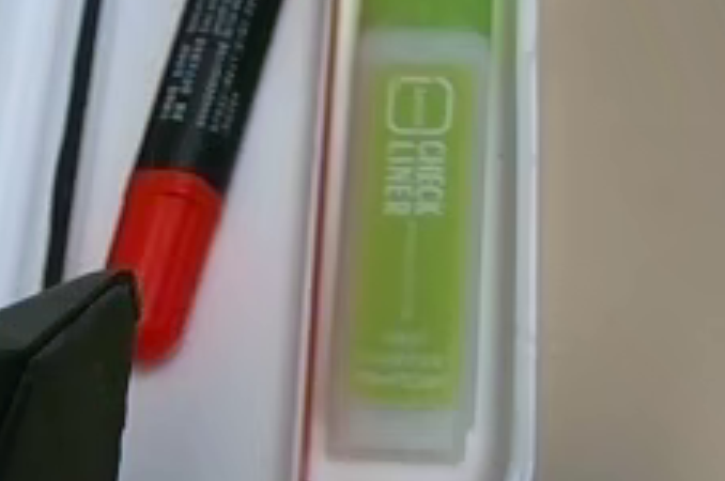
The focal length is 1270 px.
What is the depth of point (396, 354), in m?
0.213
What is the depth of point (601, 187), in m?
0.234
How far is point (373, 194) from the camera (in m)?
0.224
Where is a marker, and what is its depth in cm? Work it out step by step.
Pixel: (178, 190)
Opposite edges: (170, 49), (259, 76)
Size in the image = √((259 - 170)² + (76 - 49)²) = 93 px
Actual size ≈ 1.7 cm
Distance = focal length × actual size / size in the image = 1270 × 1.7 / 93 = 23.2 cm
